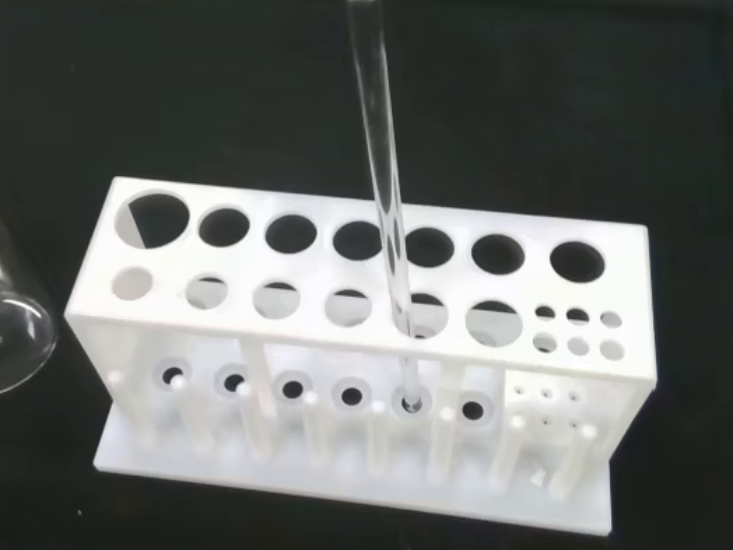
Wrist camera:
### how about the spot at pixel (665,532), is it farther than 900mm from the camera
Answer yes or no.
No

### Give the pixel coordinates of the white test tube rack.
(354,370)

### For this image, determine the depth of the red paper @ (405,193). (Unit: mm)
Not visible

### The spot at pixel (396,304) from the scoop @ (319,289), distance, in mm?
No scoop visible

